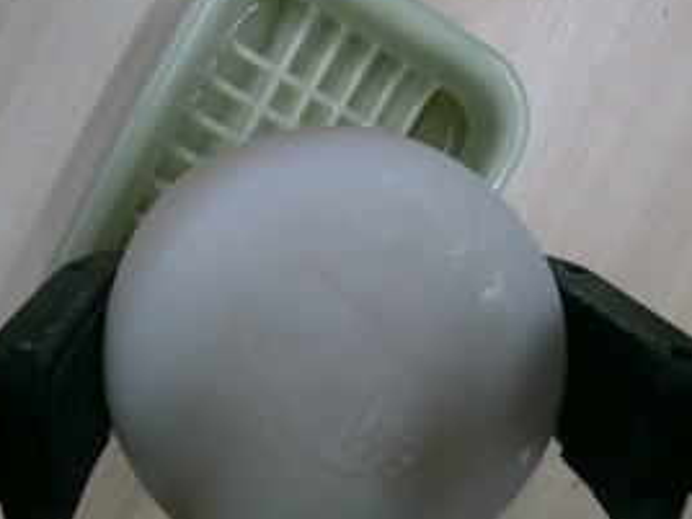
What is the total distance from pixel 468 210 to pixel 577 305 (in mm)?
24

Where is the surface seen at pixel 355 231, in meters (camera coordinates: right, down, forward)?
(0.001, -0.004, 0.071)

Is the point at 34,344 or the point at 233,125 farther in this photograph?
the point at 233,125

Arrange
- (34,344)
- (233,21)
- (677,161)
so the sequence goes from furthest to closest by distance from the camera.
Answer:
(677,161), (233,21), (34,344)

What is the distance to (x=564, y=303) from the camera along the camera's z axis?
0.09 metres

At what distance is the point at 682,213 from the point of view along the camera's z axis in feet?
0.60

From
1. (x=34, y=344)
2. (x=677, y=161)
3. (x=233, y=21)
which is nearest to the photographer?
(x=34, y=344)

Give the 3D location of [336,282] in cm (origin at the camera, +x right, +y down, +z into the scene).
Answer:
(-0.1, 0.3, 7.0)

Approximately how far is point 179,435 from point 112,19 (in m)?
0.12

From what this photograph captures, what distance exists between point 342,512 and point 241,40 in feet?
0.38

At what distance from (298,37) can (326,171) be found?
0.08m

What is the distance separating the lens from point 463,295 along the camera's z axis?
73 mm

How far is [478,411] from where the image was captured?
0.247 ft

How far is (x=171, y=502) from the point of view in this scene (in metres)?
0.07

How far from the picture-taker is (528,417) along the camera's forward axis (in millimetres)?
78

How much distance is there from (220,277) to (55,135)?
0.10m

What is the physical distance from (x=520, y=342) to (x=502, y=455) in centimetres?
1.5

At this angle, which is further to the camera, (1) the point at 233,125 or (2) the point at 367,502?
(1) the point at 233,125

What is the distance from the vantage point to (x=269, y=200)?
7.0 centimetres

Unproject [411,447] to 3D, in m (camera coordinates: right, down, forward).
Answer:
(0.008, 0.024, 0.074)

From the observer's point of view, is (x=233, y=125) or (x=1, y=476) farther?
(x=233, y=125)

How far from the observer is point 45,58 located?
140 millimetres

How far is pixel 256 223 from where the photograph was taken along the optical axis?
6.9 centimetres
